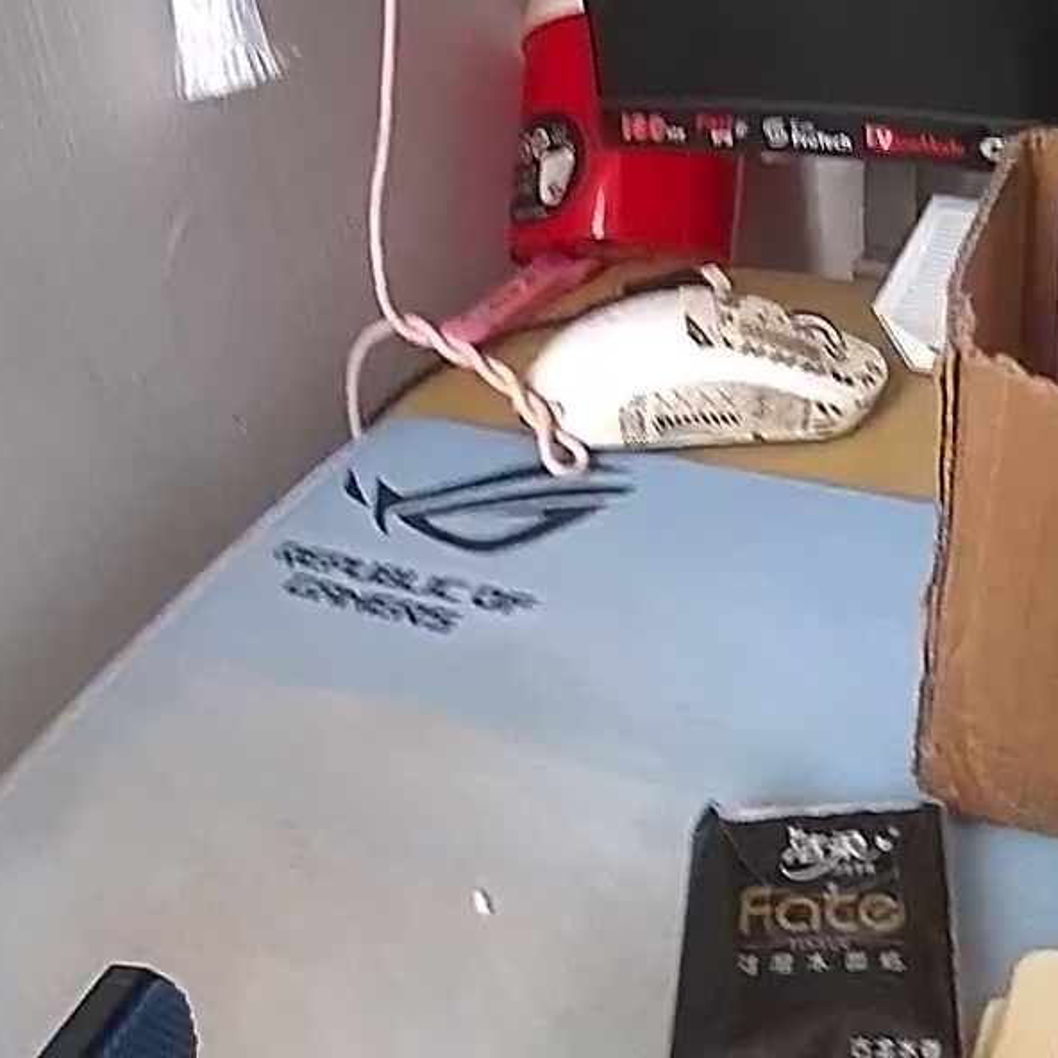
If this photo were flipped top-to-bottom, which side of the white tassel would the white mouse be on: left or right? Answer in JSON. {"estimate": "right"}
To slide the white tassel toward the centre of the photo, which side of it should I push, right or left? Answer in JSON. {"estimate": "left"}
